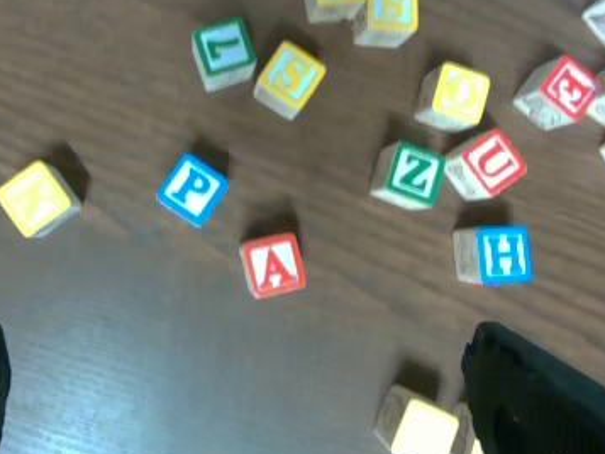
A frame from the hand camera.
(1) If a detector's box for the yellow-topped cube at column 456, row 85 landed squarely on the yellow cube at column 38, row 200, is the box displaced to the right or left of where it belongs?
(A) right (B) left
Solution: (B)
(2) When a scanner sweeps this picture from top to bottom, does it reach the yellow cube at column 38, row 200 earlier than the yellow-topped cube at column 456, row 85?
(A) no (B) yes
Solution: (A)
(3) If the camera pans steadily, which direction, left or right, keeps the yellow-topped cube at column 456, row 85 in view the longest?
(A) left (B) right
Solution: (B)
